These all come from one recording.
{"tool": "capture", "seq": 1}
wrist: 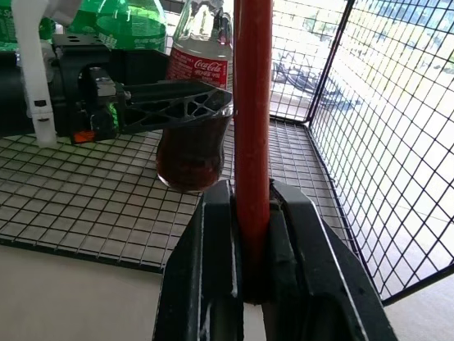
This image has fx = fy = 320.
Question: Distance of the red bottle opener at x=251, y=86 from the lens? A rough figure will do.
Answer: 0.06 m

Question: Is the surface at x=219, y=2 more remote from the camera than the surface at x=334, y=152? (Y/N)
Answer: N

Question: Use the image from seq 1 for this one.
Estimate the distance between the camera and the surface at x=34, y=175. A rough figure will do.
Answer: 0.23 m

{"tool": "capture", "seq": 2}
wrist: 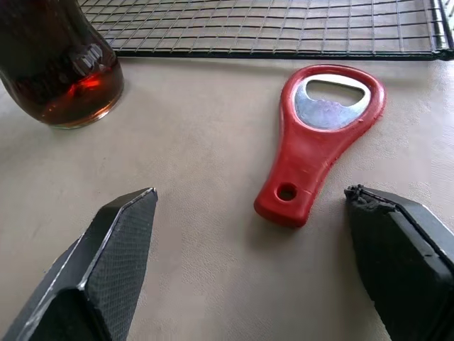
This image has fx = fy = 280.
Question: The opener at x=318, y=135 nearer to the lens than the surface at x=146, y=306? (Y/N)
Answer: N

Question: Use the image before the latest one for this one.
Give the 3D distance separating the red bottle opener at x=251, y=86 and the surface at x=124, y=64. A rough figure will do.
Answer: 0.18 m

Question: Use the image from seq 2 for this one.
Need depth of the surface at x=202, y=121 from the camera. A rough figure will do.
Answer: 0.14 m

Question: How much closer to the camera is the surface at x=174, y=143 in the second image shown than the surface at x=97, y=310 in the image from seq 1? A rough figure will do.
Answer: 0.03 m

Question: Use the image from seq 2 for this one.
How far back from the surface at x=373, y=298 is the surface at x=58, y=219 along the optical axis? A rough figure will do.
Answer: 0.04 m

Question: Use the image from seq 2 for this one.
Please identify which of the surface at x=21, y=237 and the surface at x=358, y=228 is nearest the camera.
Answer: the surface at x=358, y=228

